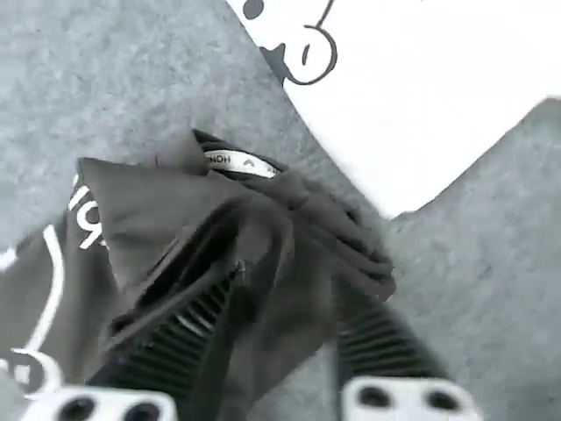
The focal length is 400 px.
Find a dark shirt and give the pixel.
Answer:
[158,210]

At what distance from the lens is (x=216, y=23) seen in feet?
0.666

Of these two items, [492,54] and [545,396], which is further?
[545,396]

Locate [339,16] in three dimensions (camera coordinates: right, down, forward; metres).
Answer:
(0.033, -0.092, 0.192)

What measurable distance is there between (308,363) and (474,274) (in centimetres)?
10.2

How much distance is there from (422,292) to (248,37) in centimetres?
16.2

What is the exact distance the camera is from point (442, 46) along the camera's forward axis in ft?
0.630

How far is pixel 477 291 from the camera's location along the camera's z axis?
218 mm

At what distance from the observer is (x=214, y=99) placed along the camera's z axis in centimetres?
20.3

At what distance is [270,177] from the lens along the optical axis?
0.193m

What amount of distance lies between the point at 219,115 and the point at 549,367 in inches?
9.02

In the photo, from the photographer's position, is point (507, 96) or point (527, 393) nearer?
point (507, 96)

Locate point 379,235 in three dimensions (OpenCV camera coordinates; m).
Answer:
(0.058, 0.015, 0.212)

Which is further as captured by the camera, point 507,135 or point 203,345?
point 507,135

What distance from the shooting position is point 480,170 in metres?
0.219

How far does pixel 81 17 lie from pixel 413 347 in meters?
0.208

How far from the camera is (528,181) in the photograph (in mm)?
221

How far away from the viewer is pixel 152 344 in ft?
0.297
